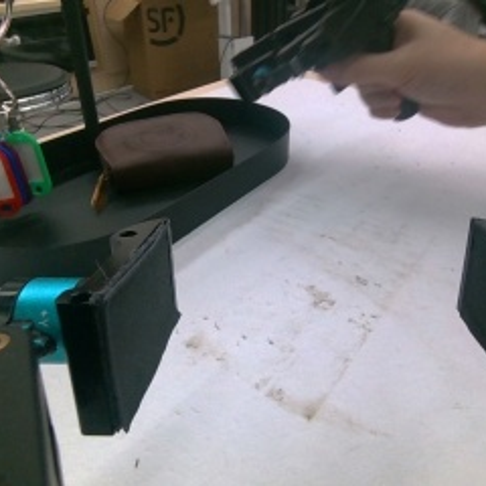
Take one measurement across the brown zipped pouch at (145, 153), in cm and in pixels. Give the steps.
Real size ≈ 10.9 cm
Edges: (101, 166), (226, 131)
Size in pixels = √((226 − 101)² + (166 − 131)²) = 130 px
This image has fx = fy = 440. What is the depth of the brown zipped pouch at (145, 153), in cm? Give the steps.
Depth = focal length × real size ÷ size in pixels = 440 × 10.9 ÷ 130 = 36.9 cm
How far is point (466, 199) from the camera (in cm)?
35.6
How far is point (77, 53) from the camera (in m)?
0.339
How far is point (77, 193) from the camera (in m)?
0.348
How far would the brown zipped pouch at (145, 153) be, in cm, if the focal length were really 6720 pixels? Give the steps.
Depth = focal length × real size ÷ size in pixels = 6720 × 10.9 ÷ 130 = 563.4 cm
